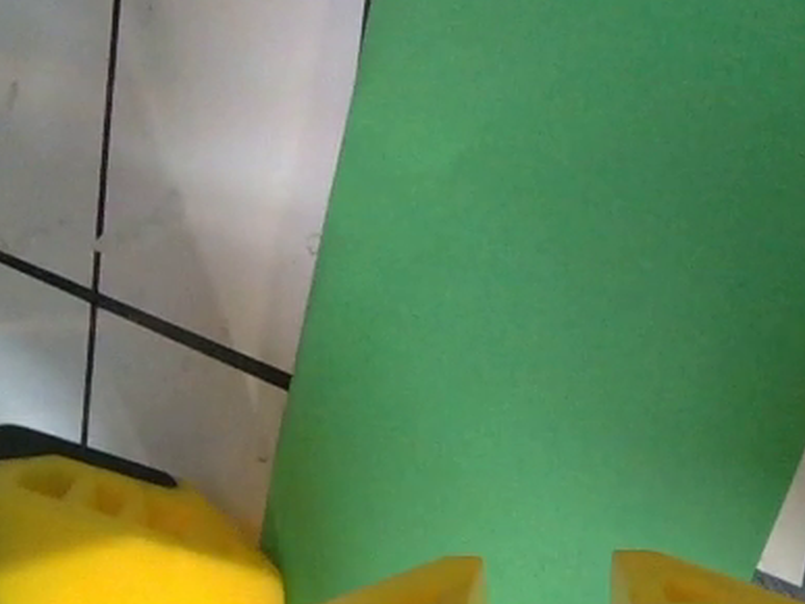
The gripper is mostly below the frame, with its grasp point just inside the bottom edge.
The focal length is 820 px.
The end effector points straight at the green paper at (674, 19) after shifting 1.9 centimetres to the right and 5.5 centimetres up.
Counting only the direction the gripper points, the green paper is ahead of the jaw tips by 5.4 centimetres.
